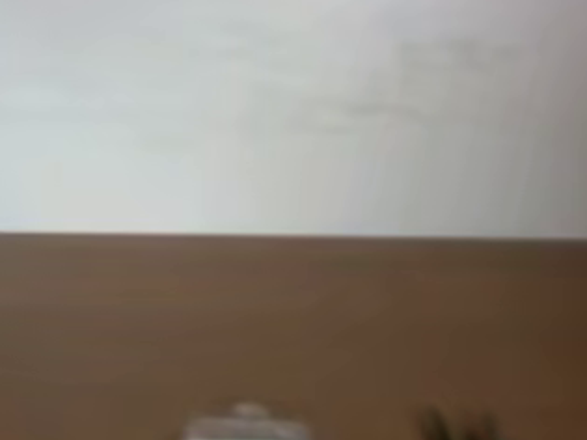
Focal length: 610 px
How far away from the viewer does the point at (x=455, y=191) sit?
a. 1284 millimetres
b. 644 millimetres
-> b.
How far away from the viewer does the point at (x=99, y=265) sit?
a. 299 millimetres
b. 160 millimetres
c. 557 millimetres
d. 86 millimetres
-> c.
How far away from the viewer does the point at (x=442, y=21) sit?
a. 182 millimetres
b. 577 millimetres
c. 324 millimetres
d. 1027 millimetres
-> b.
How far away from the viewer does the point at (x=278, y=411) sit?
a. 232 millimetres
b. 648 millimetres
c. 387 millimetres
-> c.
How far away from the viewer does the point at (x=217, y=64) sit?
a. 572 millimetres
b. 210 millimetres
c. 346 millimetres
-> a.
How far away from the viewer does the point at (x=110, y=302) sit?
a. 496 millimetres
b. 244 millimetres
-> a.
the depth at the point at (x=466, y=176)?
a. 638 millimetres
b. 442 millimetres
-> a.
